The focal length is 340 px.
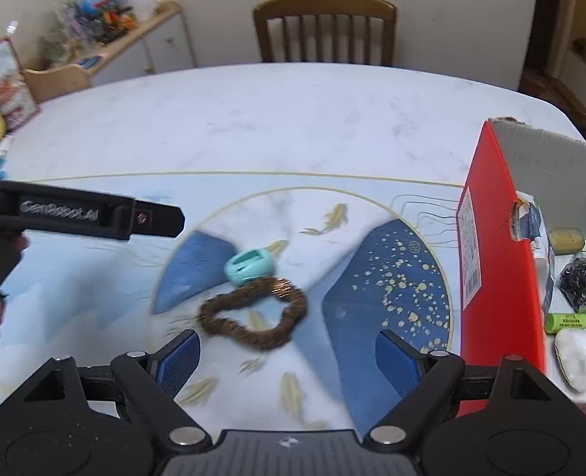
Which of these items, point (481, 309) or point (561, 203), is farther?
point (561, 203)

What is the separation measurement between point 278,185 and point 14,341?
32.4cm

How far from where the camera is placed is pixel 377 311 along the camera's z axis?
0.250 meters

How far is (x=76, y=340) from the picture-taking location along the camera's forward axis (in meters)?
0.249

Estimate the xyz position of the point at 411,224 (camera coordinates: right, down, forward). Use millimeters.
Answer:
(109, -13, 300)

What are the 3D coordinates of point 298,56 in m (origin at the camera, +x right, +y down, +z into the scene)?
(0.020, -0.618, 1.051)

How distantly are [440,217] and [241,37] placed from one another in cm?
111.5

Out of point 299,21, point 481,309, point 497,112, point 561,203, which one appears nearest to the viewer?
point 481,309

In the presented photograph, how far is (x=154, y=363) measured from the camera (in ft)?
0.287

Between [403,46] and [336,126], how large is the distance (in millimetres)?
903

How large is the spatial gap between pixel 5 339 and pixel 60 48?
0.907m

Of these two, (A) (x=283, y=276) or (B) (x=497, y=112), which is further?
(B) (x=497, y=112)

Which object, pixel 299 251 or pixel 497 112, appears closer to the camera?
pixel 299 251

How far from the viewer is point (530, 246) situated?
0.147 m

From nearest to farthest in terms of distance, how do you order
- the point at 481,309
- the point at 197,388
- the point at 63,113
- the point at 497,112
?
the point at 481,309 < the point at 197,388 < the point at 497,112 < the point at 63,113

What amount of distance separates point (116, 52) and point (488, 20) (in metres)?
1.187

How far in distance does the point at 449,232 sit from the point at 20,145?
2.529ft

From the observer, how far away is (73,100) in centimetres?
60.5

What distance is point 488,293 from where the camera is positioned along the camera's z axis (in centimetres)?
18.8

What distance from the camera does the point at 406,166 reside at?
351 millimetres

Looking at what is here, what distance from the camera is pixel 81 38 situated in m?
0.810

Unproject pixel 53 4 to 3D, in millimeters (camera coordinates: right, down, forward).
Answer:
(-771, -776, 705)

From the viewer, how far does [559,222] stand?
262mm
